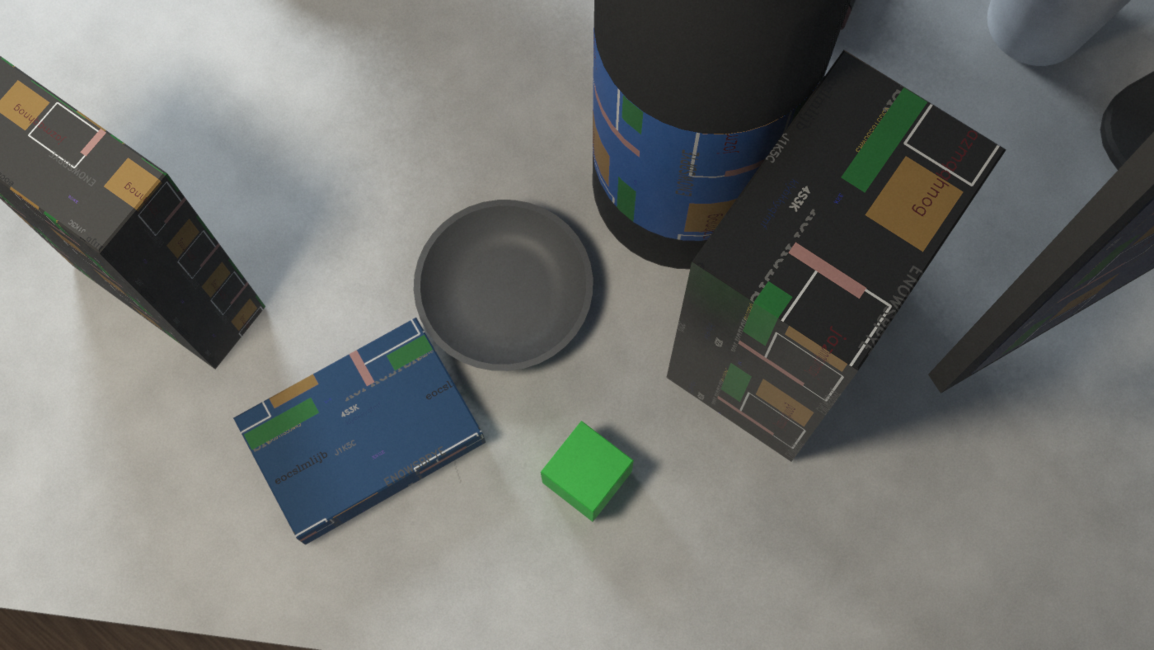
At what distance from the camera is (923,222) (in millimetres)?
499

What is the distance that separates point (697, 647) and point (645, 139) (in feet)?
0.730

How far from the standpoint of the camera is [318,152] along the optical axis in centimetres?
68.7

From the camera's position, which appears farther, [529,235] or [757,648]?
[529,235]

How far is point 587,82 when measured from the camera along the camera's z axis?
0.696m

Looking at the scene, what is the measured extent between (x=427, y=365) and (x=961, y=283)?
24.5 cm

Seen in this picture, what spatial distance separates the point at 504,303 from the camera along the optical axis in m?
0.662

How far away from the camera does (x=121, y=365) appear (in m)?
0.660

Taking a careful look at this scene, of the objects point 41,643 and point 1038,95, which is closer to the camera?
point 1038,95

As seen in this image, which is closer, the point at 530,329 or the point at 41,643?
the point at 530,329

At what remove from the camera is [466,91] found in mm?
695

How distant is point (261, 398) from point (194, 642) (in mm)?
666

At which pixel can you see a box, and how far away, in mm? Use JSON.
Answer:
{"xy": [358, 430], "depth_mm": 628}

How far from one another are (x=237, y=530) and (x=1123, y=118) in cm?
44.4

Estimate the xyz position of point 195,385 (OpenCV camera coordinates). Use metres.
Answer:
(-0.171, 0.027, 0.657)

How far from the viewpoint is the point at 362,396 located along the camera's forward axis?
0.633 metres

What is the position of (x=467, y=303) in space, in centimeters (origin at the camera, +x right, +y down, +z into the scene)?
(-4.9, -1.0, 66.2)

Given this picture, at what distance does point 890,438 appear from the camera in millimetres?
648
